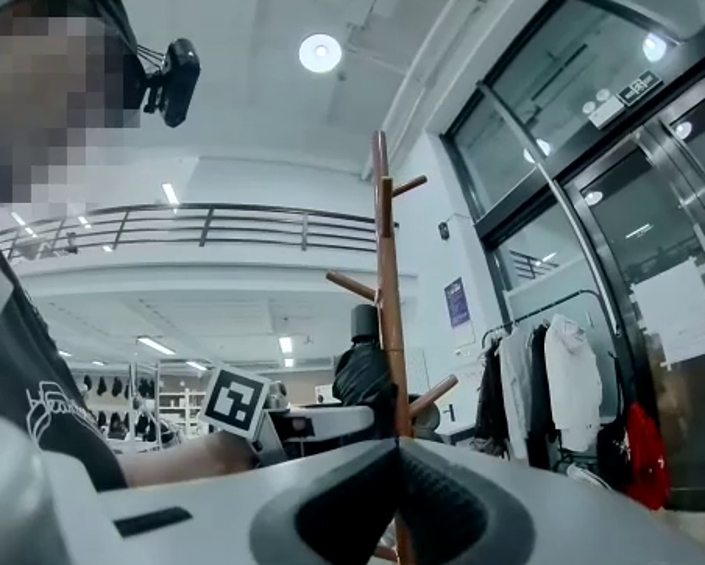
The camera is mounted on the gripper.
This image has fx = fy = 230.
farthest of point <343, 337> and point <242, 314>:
Point <343, 337>
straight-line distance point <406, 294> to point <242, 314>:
246 centimeters
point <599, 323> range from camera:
97 centimeters
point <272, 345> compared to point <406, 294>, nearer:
Point <406, 294>
